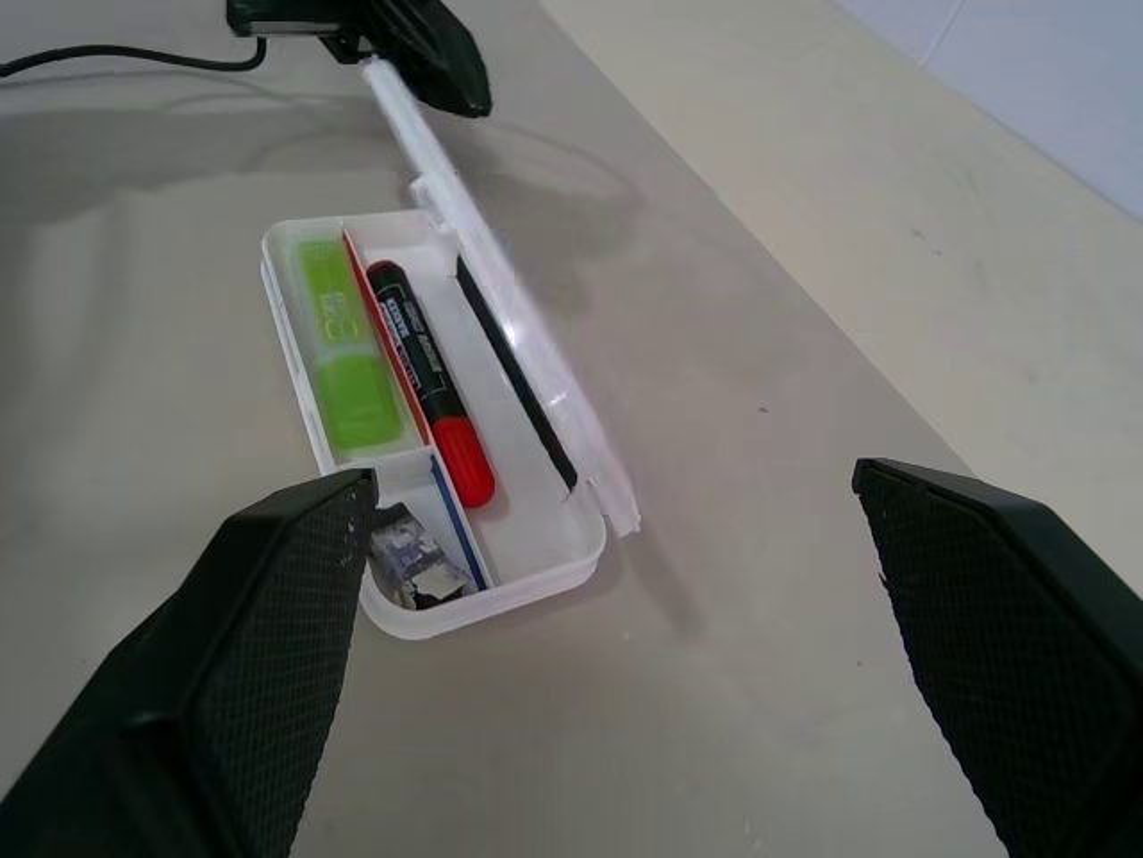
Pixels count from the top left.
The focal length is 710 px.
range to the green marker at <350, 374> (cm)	27.4
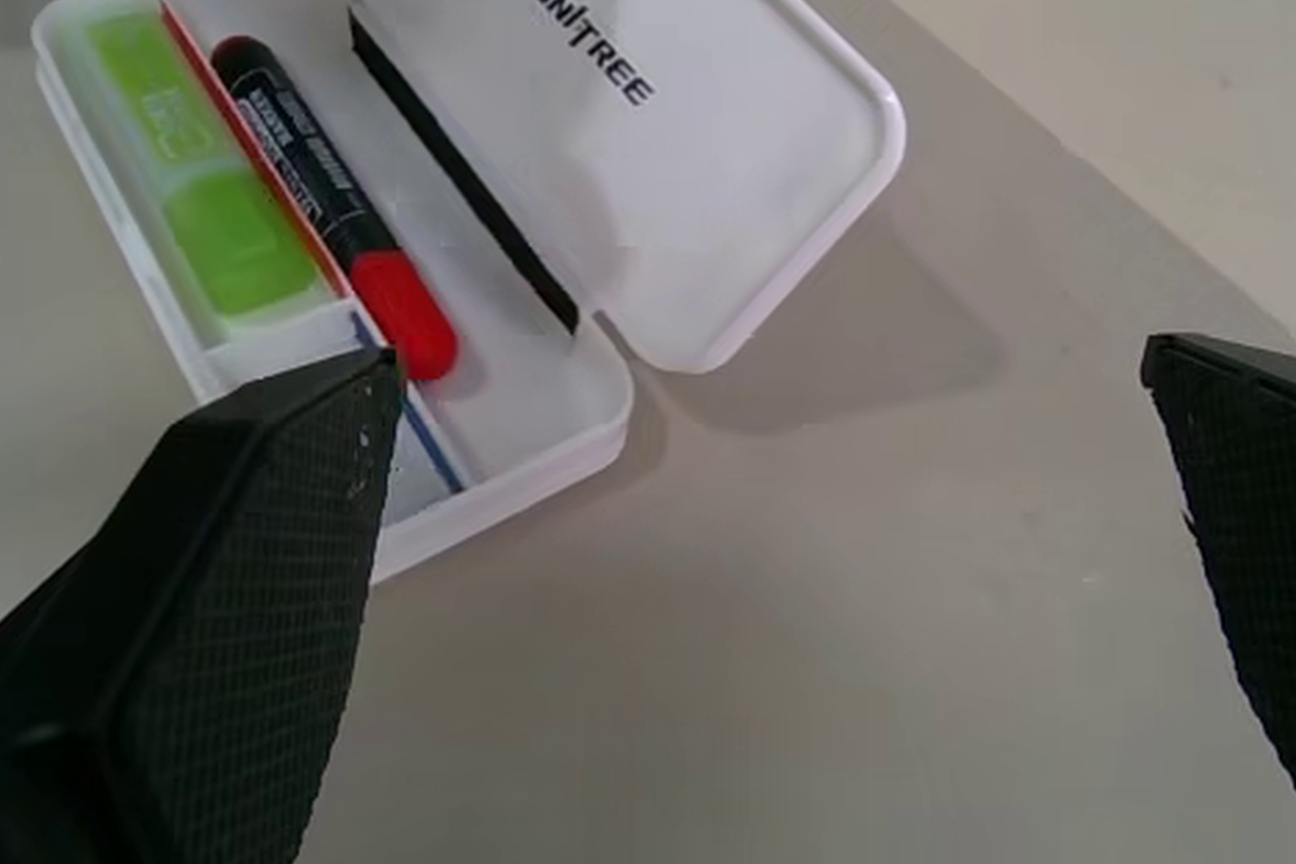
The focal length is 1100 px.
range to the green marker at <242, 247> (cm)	27.4
